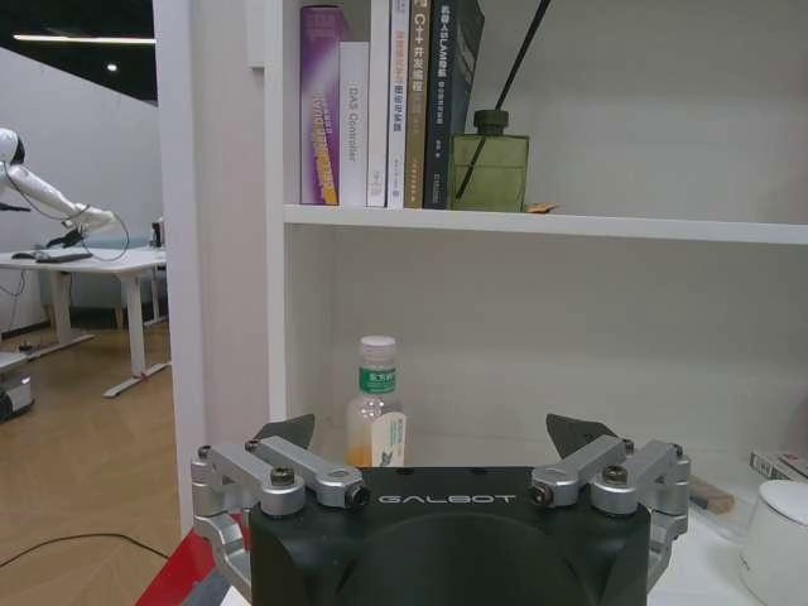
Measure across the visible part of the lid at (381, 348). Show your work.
Actual size ≈ 3.8 cm
Edges: (360, 348), (395, 348)
Size in pixels = 395 − 360 = 35 px
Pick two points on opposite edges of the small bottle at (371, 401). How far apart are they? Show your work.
Actual size ≈ 5.5 cm
Edges: (350, 401), (399, 401)
Size in pixels = 399 − 350 = 49 px
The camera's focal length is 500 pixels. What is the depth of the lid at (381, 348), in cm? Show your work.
Distance = focal length × actual size ÷ size in pixels = 500 × 3.8 ÷ 35 = 54.3 cm
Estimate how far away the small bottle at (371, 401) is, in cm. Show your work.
Distance = focal length × actual size ÷ size in pixels = 500 × 5.5 ÷ 49 = 56.1 cm
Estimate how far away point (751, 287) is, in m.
0.711
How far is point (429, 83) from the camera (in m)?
0.511
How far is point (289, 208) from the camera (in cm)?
49.4
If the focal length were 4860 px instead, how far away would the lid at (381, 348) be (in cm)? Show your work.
Distance = focal length × actual size ÷ size in pixels = 4860 × 3.8 ÷ 35 = 527.7 cm
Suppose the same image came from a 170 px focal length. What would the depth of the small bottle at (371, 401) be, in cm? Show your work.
Distance = focal length × actual size ÷ size in pixels = 170 × 5.5 ÷ 49 = 19.1 cm
